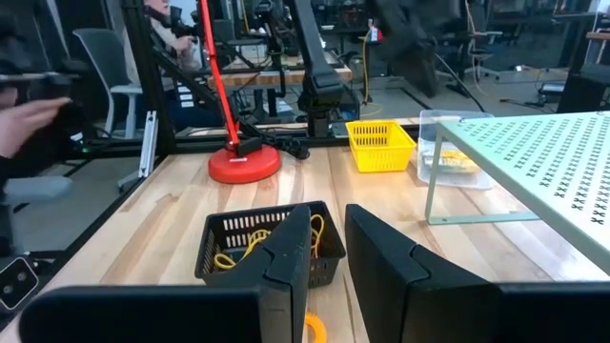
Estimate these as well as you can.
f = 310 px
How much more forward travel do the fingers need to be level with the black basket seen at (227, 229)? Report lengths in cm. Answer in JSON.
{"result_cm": 25.5}
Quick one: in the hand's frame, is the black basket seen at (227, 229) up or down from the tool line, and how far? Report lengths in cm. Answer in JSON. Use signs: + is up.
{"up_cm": -15.9}
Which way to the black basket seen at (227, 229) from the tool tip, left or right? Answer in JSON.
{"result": "left"}
